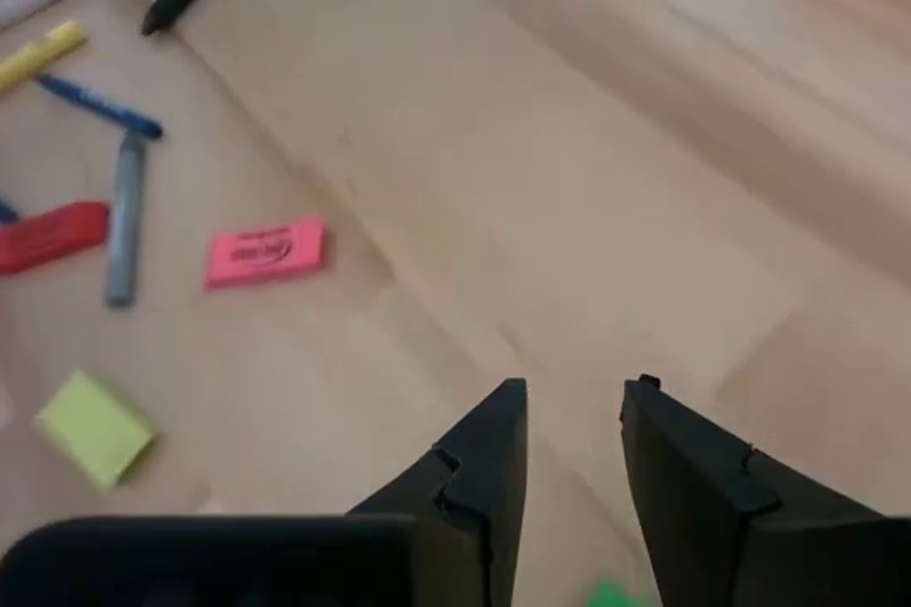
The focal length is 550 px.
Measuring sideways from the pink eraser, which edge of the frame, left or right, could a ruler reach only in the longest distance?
right
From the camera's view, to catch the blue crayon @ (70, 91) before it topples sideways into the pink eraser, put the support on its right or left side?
right
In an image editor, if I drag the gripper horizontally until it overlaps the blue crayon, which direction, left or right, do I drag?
left
